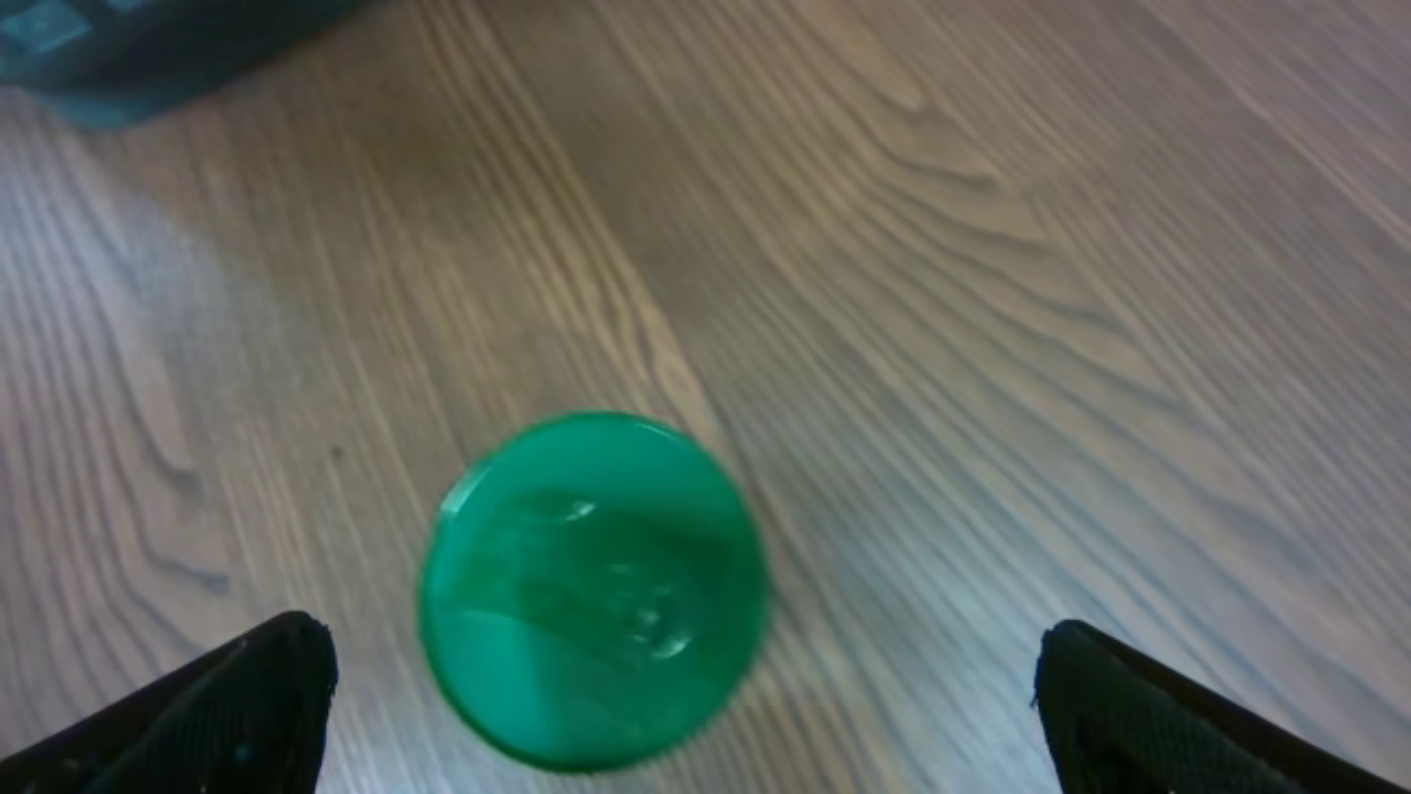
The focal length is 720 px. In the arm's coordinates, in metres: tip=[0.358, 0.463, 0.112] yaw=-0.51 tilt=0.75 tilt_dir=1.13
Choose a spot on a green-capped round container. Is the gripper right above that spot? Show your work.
Green-capped round container: at (596, 581)
Going straight down, the gripper lands at: (710, 650)
Error right in the picture ≈ -0.021 m
Error up in the picture ≈ 0.012 m
Picture right, in the arm's axes = (cos(yaw), sin(yaw)) = (cos(-0.51), sin(-0.51)) = (0.873, -0.488)
Picture up, in the arm's axes = (-sin(yaw), cos(yaw)) = (0.488, 0.873)
Move = error right × picture right + error up × picture up = -0.021 × (0.873, -0.488) + 0.012 × (0.488, 0.873) = (-0.012, 0.021) m
New position = tip + move = (0.358, 0.463) + (-0.012, 0.021) = (0.346, 0.484) m
Distance to move = √((-0.012)² + 0.021²) = 0.024 m
Lined up (within 0.02 m)? 0.024 ≥ 0.02, so no
